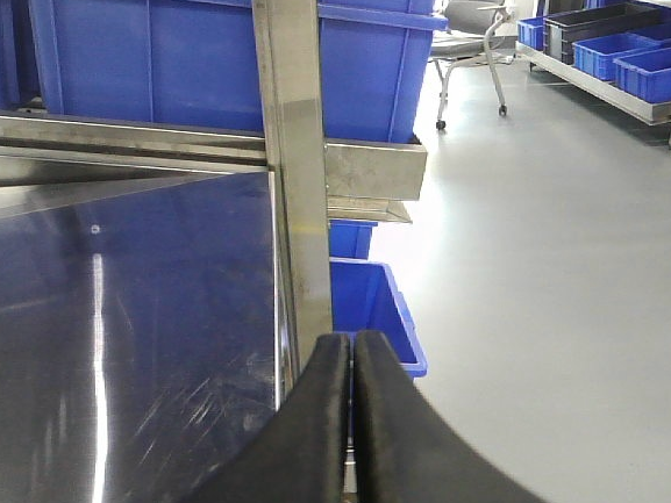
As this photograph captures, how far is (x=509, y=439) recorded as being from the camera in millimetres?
1311

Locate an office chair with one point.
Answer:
(469, 30)

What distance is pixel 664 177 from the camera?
2.55 metres

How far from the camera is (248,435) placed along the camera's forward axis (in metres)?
0.31

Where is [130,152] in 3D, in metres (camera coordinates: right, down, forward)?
(-0.235, -0.114, 0.666)

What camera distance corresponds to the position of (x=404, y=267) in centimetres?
197.1

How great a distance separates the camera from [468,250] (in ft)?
6.77

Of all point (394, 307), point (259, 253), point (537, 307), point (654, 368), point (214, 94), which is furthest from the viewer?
point (537, 307)

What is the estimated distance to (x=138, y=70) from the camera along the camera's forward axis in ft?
2.21

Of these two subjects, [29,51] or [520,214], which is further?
[520,214]

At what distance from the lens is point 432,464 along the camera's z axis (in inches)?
2.83

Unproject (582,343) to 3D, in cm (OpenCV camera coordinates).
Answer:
(67.9, 25.3, 159.2)

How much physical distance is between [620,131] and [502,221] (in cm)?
132.5

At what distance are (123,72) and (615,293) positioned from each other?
1.61 meters

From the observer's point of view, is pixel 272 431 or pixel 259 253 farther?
pixel 259 253

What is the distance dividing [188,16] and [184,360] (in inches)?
17.34

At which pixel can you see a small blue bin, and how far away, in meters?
[371, 309], 1.286 meters

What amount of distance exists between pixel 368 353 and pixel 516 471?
1.27 m

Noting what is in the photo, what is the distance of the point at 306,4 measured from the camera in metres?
0.56
